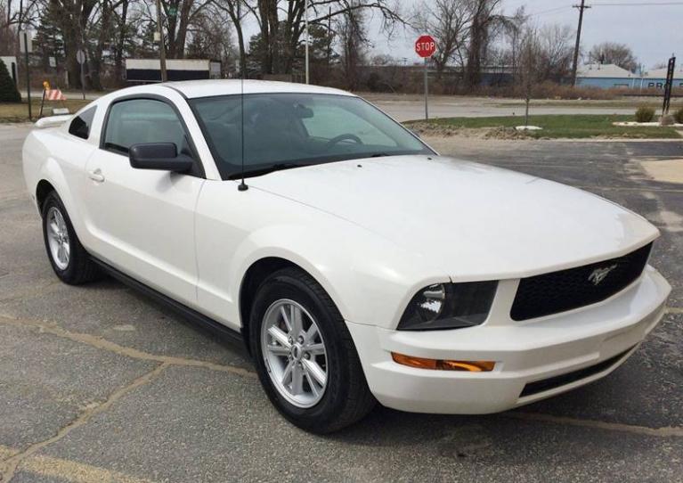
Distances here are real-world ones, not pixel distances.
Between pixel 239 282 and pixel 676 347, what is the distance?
2.59 m

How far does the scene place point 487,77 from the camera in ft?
215

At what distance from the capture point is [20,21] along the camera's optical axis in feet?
156

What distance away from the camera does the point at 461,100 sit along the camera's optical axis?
156ft

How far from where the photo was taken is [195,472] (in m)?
2.58

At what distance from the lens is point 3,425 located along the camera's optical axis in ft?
9.59

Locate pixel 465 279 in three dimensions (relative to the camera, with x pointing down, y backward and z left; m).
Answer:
(0.14, -2.31, -0.46)

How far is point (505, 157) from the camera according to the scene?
12.6m

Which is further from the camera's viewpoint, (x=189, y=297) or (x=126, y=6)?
(x=126, y=6)

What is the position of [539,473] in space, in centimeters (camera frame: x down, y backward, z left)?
(94, -254, -80)

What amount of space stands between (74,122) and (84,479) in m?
3.24

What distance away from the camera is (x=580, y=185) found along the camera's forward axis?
909 centimetres

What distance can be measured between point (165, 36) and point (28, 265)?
155 ft

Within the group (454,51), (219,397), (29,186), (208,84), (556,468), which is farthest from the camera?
(454,51)

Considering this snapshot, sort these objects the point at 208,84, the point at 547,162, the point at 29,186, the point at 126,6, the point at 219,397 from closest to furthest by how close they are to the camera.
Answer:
the point at 219,397
the point at 208,84
the point at 29,186
the point at 547,162
the point at 126,6

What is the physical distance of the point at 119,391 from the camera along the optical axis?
325 centimetres

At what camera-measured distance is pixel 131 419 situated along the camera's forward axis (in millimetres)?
2984

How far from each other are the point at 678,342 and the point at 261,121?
281cm

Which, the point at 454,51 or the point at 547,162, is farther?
the point at 454,51

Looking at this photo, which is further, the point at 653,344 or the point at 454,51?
the point at 454,51

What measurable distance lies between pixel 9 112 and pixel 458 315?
25.5 meters

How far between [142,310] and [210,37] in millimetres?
46253

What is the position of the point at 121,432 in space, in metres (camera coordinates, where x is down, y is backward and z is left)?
(0.87, -2.87, 1.01)
